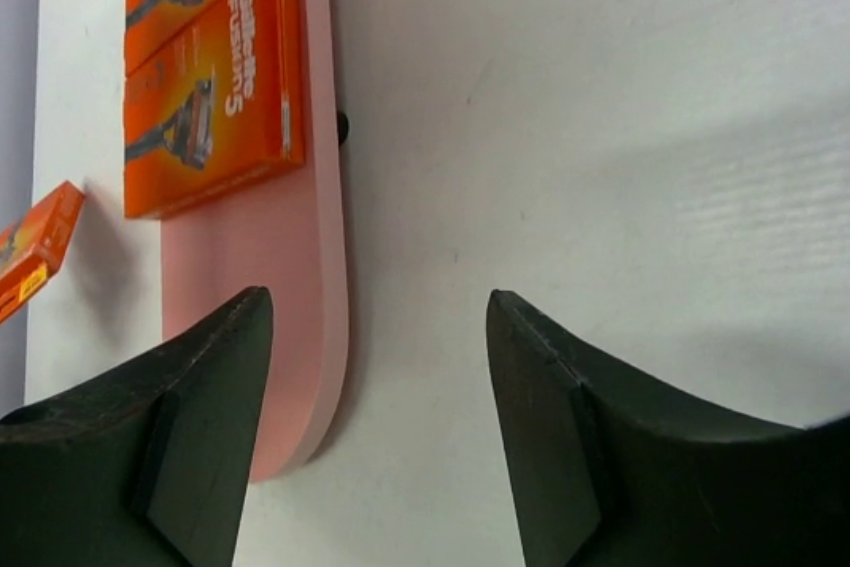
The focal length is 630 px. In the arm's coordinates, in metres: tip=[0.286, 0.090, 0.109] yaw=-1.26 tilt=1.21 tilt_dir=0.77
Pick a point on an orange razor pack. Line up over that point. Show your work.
Orange razor pack: at (21, 261)
Where the gripper would land: (600, 290)
Gap right in the image ≈ -0.444 m
Gap up in the image ≈ 0.022 m
Image right, in the arm's axes = (cos(yaw), sin(yaw)) = (cos(-1.26), sin(-1.26)) = (0.306, -0.952)
Image up, in the arm's axes = (-sin(yaw), cos(yaw)) = (0.952, 0.306)
Move = gap right × image right + gap up × image up = -0.444 × (0.306, -0.952) + 0.022 × (0.952, 0.306) = (-0.115, 0.429) m
New position = tip + move = (0.286, 0.090) + (-0.115, 0.429) = (0.171, 0.519) m
Distance to move = √((-0.115)² + 0.429²) = 0.444 m
Lined up already (within 0.02 m)? 0.444 ≥ 0.02, so no
